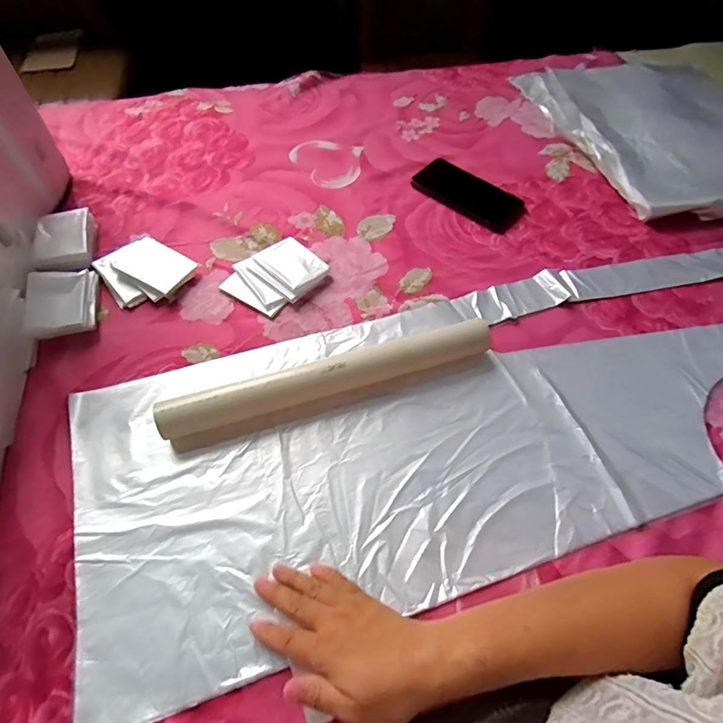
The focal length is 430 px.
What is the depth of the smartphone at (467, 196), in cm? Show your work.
Edges: (418, 171), (516, 222)
Real size across the view ≈ 16.9 cm
Size in pixels = √((516 − 418)² + (222 − 171)²) = 110 px
Distance = focal length × real size ÷ size in pixels = 430 × 16.9 ÷ 110 = 66.1 cm
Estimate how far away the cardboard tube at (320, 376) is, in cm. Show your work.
Edges: (156, 430), (490, 342)
Real size across the view ≈ 37.1 cm
Size in pixels = √((490 − 156)² + (430 − 342)²) = 345 px
Distance = focal length × real size ÷ size in pixels = 430 × 37.1 ÷ 345 = 46.2 cm
